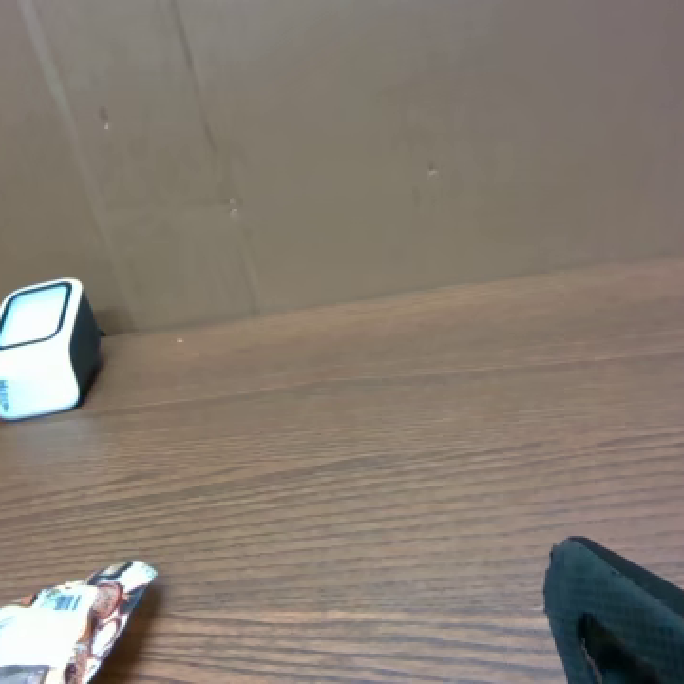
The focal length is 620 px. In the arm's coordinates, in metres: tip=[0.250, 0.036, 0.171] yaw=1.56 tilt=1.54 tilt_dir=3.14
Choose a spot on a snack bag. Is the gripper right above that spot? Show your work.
Snack bag: pixel (38, 643)
Where the gripper would land: below the picture
Error right in the picture ≈ -0.141 m
Error up in the picture ≈ 0.122 m
Picture right, in the arm's axes = (cos(yaw), sin(yaw)) = (cos(1.56), sin(1.56)) = (0.011, 1.000)
Picture up, in the arm's axes = (-sin(yaw), cos(yaw)) = (-1.000, 0.011)
Move = error right * picture right + error up * picture up = -0.141 * (0.011, 1.000) + 0.122 * (-1.000, 0.011) = (-0.124, -0.140) m
New position = tip + move = (0.250, 0.036) + (-0.124, -0.140) = (0.126, -0.104) m
Distance to move = sqrt((-0.124)^2 + (-0.140)^2) = 0.187 m
Lined up (within 0.02 m)? 0.187 >= 0.02, so no
